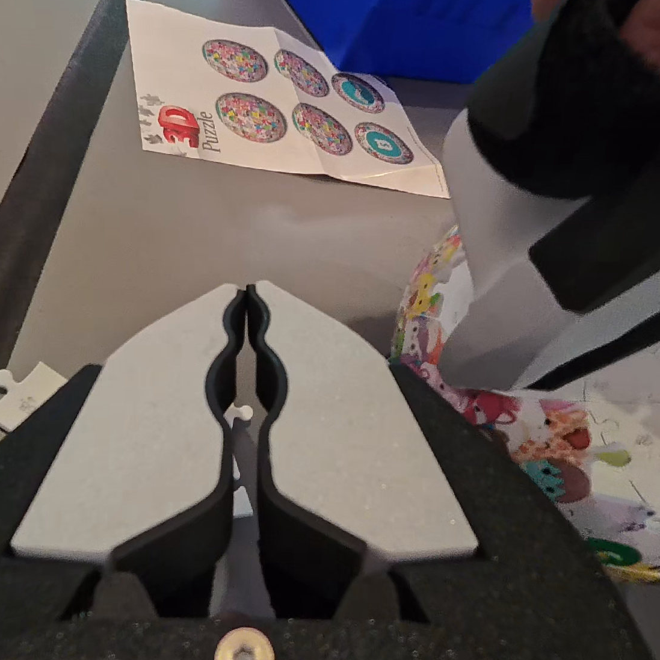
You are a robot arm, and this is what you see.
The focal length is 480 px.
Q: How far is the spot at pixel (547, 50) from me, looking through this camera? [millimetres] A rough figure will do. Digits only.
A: 75
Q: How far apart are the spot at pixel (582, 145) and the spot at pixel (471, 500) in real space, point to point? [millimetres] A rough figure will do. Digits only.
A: 54
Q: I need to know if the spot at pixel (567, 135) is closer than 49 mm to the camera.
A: No
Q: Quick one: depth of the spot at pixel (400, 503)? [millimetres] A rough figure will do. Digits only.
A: 72
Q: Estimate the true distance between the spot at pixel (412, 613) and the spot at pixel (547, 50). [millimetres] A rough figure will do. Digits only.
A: 78
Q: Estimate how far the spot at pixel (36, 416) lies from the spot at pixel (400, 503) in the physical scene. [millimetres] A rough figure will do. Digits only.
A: 61
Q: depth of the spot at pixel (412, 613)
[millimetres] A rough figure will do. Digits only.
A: 61
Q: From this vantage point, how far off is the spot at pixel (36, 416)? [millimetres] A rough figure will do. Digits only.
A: 76
